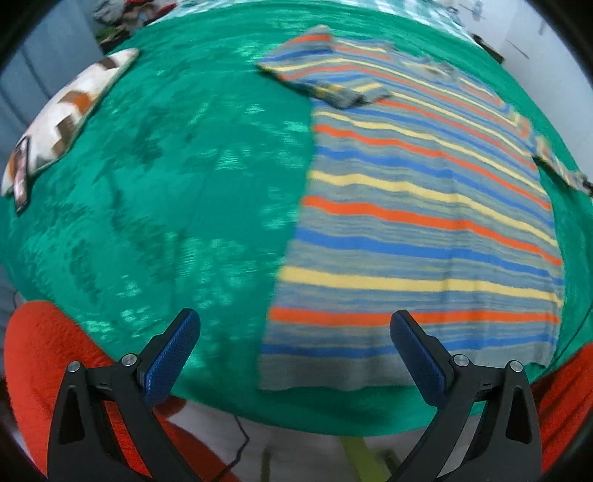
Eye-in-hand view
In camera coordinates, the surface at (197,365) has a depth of 14.2 cm.
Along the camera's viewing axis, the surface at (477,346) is 12.3 cm out.
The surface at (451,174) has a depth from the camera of 17.4 cm.
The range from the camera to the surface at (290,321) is 14.4 cm.
